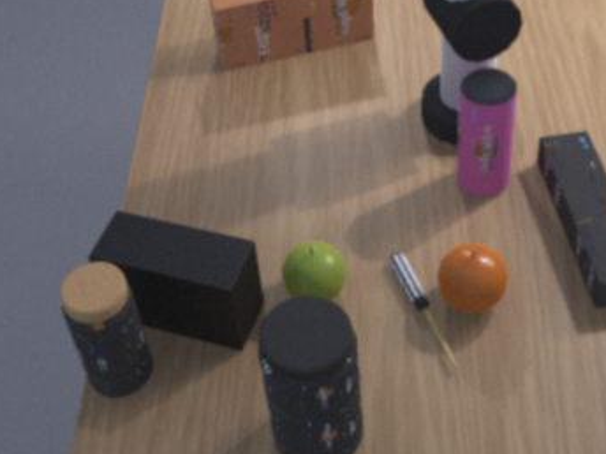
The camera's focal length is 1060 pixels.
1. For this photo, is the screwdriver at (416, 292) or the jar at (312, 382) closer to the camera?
the jar
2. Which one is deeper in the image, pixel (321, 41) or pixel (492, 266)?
pixel (321, 41)
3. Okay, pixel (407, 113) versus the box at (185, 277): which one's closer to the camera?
the box at (185, 277)
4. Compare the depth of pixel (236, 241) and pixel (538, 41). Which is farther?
pixel (538, 41)
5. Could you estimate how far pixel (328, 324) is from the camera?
81.5 cm
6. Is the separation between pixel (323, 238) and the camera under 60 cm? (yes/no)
no
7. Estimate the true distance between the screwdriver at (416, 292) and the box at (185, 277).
21.9 cm
